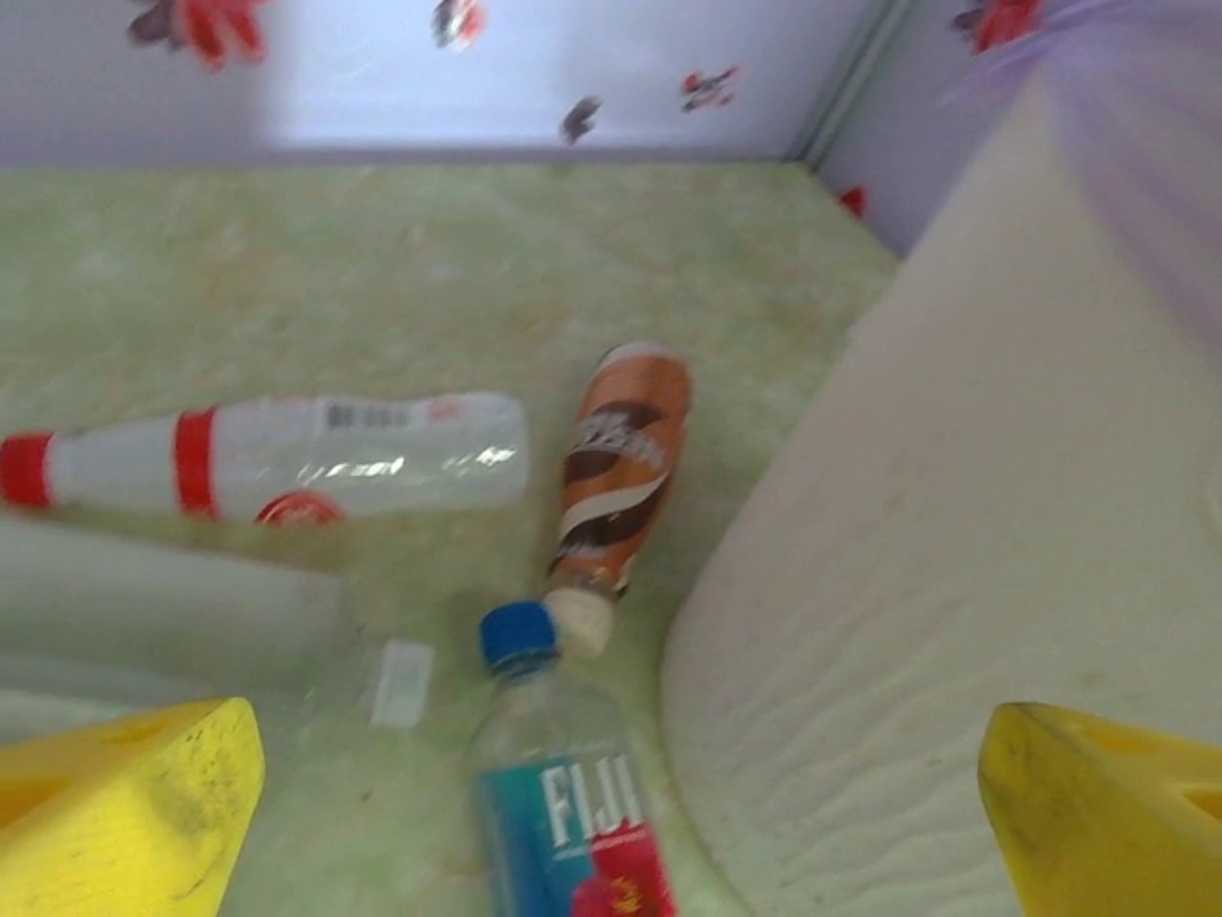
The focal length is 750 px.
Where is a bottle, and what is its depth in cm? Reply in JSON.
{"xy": [562, 807], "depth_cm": 24.7}
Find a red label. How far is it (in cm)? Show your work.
Location: (298, 507)
Edge pixels: (264, 508), (340, 508)
Size in pixels = 340 - 264 = 76 px
Real size ≈ 3.0 cm
Distance = focal length · real size / size in pixels = 750 · 3.0 / 76 = 29.6 cm
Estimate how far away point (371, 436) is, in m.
0.318
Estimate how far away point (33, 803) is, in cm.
7.0
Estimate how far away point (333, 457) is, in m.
0.311
